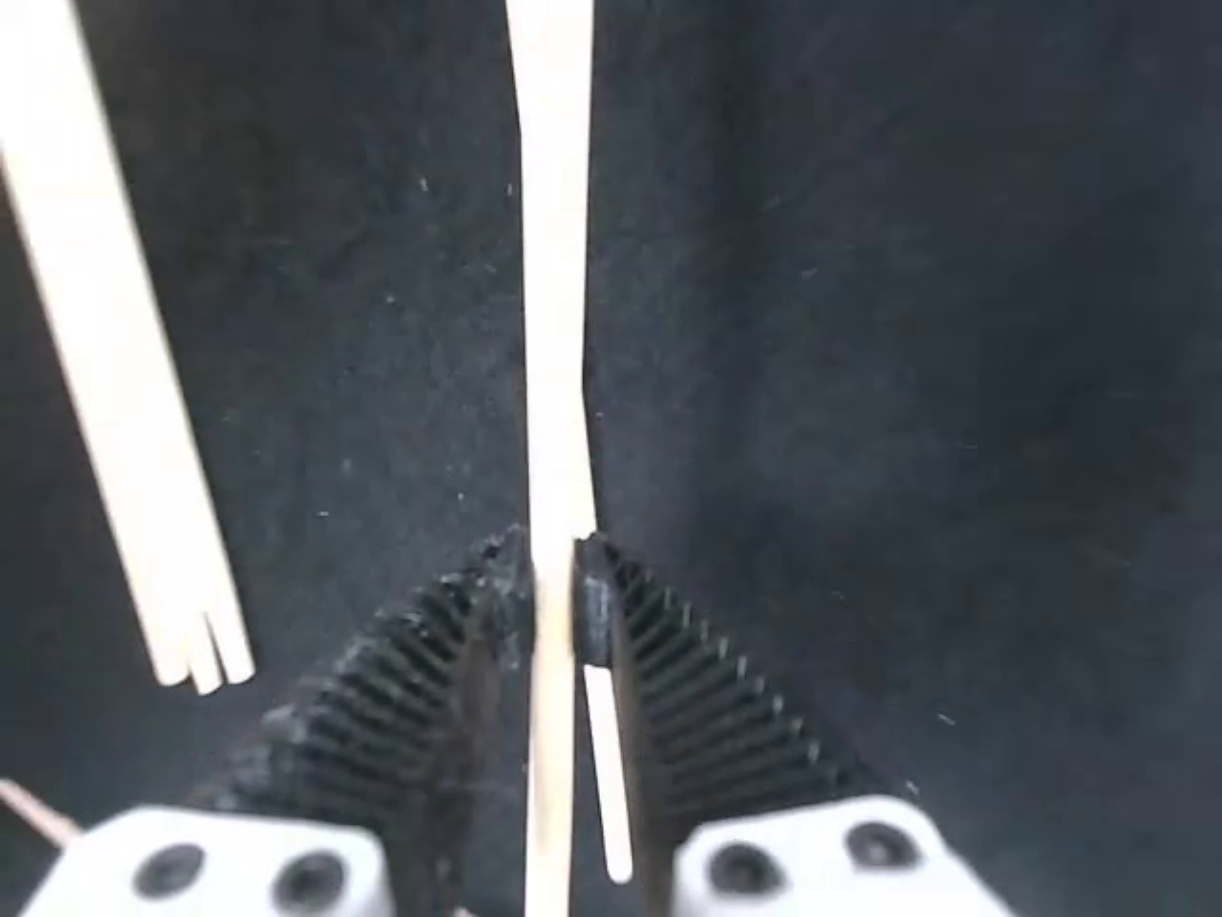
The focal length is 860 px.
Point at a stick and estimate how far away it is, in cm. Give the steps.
Position in the image: (62, 167)
Edge pixels: (59, 358), (160, 330)
Apparent span = sqrt((160 - 59)^2 + (358 - 330)^2) = 105 px
Real span: about 2.0 cm
Depth = focal length * real span / apparent span = 860 * 2.0 / 105 = 16.4 cm
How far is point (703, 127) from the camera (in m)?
0.153
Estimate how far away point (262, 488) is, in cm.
16.7
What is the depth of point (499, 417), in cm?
16.5
